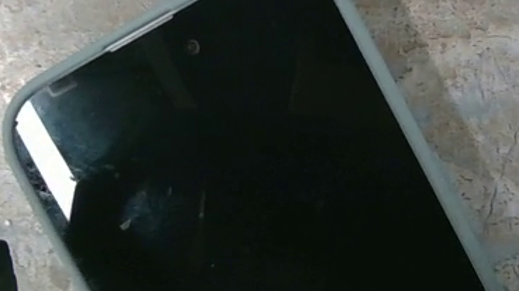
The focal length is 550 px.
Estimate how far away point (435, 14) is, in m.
0.11
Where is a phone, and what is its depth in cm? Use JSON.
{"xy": [229, 173], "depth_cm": 10.3}
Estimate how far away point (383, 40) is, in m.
0.11
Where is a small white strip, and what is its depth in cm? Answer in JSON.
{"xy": [48, 159], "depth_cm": 10.6}
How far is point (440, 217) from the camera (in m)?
0.10
